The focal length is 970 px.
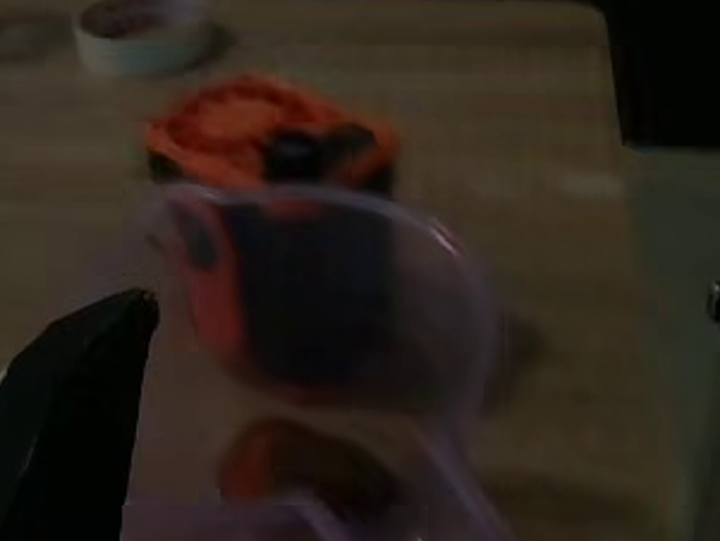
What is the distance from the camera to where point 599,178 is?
45.2cm

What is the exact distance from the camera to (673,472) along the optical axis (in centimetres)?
31.0

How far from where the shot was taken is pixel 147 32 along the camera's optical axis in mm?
581

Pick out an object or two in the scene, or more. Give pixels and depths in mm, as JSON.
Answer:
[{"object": "jug", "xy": [331, 374], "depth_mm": 317}]

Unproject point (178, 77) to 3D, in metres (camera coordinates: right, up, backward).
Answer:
(-0.105, 0.112, -0.550)

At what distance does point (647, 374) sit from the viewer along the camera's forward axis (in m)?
0.347

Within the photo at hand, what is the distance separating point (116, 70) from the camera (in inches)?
21.99

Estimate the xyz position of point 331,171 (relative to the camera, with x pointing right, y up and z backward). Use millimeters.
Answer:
(-9, 31, -297)

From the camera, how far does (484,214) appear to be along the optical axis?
426 millimetres

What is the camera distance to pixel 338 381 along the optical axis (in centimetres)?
31.9

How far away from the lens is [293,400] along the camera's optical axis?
32.3 centimetres
